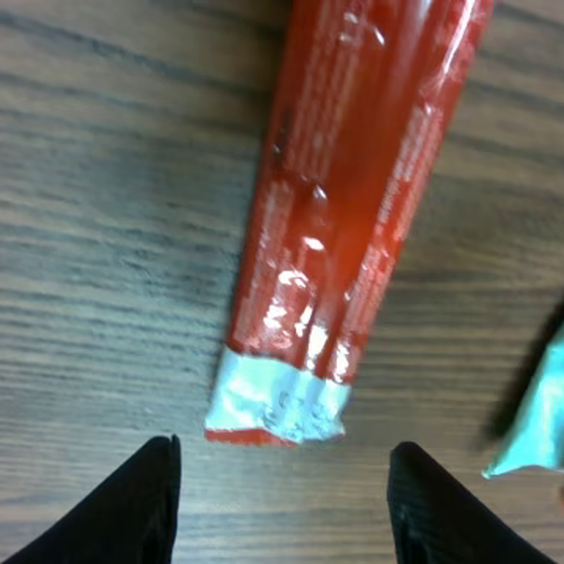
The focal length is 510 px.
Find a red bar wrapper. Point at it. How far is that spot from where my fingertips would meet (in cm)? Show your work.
Where the fingertips would meet: pixel (287, 466), depth ≈ 9.5 cm
Red bar wrapper: pixel (378, 52), depth ≈ 7.9 cm
Ahead = object depth − fingertip depth = 7.9 − 9.5 = -1.6 cm
Right of the fingertips ≈ 1.4 cm
Down from the fingertips ≈ -7.0 cm
Total distance = √(ahead² + right² + down²) = √((-1.6)² + 1.4² + (-7.0)²) = 7.3 cm
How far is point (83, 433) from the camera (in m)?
0.13
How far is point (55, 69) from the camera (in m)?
0.08
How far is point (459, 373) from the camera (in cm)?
12.8
